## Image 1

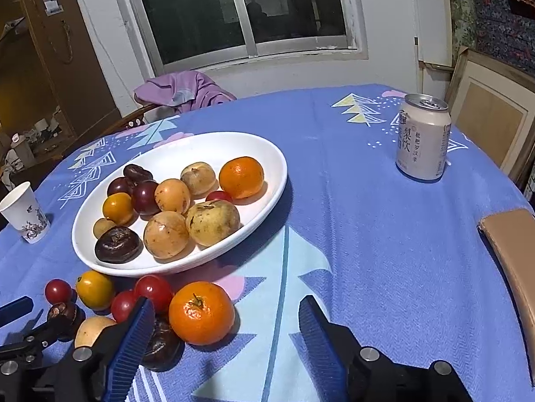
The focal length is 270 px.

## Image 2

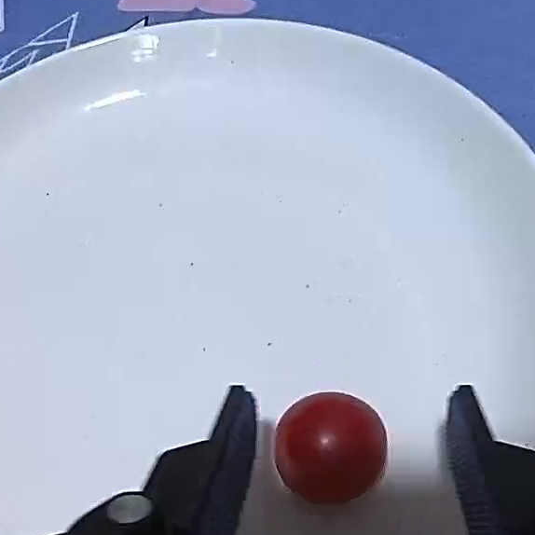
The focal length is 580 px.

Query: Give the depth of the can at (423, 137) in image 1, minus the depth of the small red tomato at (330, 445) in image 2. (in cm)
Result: 9.0
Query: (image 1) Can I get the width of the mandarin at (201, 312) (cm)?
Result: 4.4
